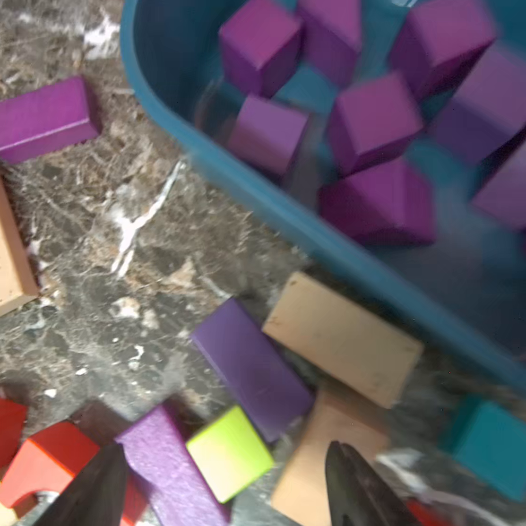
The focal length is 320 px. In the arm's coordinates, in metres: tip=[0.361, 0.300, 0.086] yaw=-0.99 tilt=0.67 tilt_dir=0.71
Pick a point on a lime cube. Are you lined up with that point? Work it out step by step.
Lime cube: pixel (228, 452)
Going straight down, the gripper lands at: (234, 424)
Gap right in the picture ≈ -0.003 m
Gap up in the picture ≈ -0.011 m
Picture right, in the arm's axes = (cos(yaw), sin(yaw)) = (cos(-0.99), sin(-0.99)) = (0.549, -0.836)
Picture up, in the arm's axes = (-sin(yaw), cos(yaw)) = (0.836, 0.549)
Move = gap right · picture right + gap up · picture up = -0.003 · (0.549, -0.836) + (-0.011) · (0.836, 0.549) = (-0.011, -0.004) m
Target = tip + move = (0.361, 0.300) + (-0.011, -0.004) = (0.350, 0.296) m
Distance to move = √((-0.011)² + (-0.004)²) = 0.012 m
Lined up (within 0.02 m)? 0.012 < 0.02, so yes
